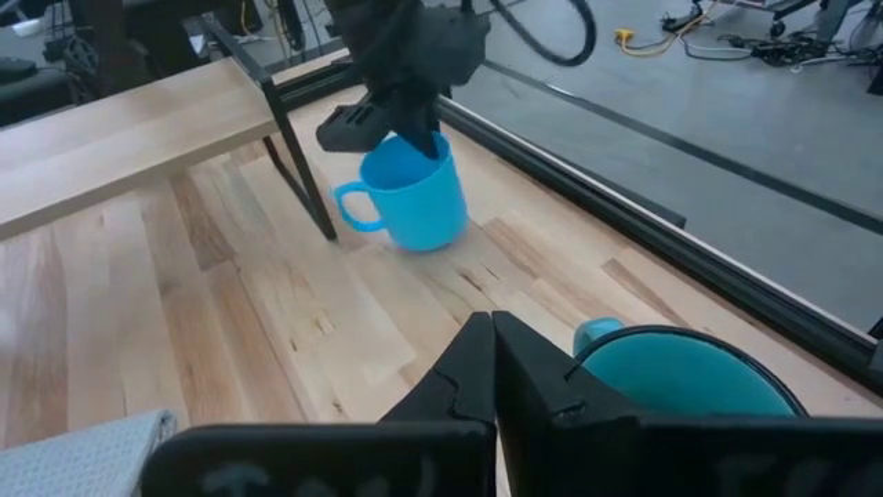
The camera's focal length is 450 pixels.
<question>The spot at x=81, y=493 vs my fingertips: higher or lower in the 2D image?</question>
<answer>Lower</answer>
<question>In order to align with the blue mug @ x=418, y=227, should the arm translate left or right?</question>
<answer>Left</answer>
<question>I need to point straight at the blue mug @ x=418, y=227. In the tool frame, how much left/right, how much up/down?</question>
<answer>Left 3.4 cm, then down 7.3 cm</answer>
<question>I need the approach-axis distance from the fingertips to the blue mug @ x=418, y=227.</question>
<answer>30.8 cm</answer>
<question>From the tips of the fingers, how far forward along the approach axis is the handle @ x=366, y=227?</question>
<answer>34.8 cm</answer>
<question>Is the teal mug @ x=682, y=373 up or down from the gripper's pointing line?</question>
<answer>Down</answer>
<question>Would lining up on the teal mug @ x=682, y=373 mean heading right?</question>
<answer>Yes</answer>
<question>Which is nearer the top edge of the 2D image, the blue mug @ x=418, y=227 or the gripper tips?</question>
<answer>The blue mug @ x=418, y=227</answer>
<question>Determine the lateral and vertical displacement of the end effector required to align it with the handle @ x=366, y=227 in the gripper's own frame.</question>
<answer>Left 9.1 cm, then down 8.6 cm</answer>
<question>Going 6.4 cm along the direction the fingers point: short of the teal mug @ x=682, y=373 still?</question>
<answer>Yes</answer>
